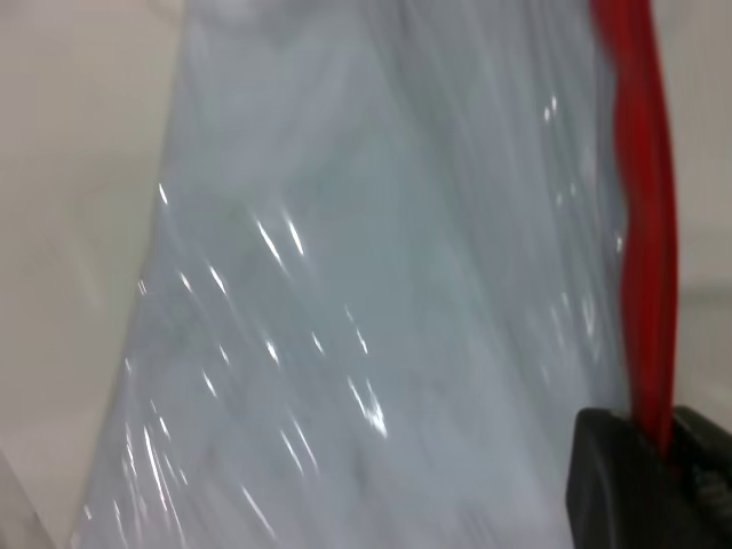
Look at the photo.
how about point (307, 180), is it farther than 200 millimetres from the camera
True or false?

true

Hey, which is nearer the camera, point (567, 299) or point (78, 46)? Tell me briefly.

Between point (567, 299) and point (78, 46), the lens is nearest to point (567, 299).

Which sits in front relative to the camera, point (705, 280) or point (225, 410)? Tell me briefly.

Between point (225, 410) and point (705, 280), the nearer to the camera turns out to be point (705, 280).

need distance point (705, 280) to point (567, 299)
Tell me briefly.

Between point (705, 280) and point (567, 299), the distance is 39 millimetres.

Where along the depth axis is point (373, 149), counting from the camera? Tell me briefly.

Point (373, 149) has a depth from the camera of 247 millimetres.

How far is point (249, 219) from where the picture was taken? Tell me briefly.

Looking through the camera, point (249, 219) is about 261 millimetres away.

Taking depth into account, what's the distance between point (249, 219) and point (373, 149)? Tell me briefly.

The vector from point (249, 219) to point (373, 149) has a length of 54 millimetres.

Compute the norm of the vector from point (78, 46) to point (225, 410). Tell me briefly.

The distance from point (78, 46) to point (225, 410) is 166 millimetres.

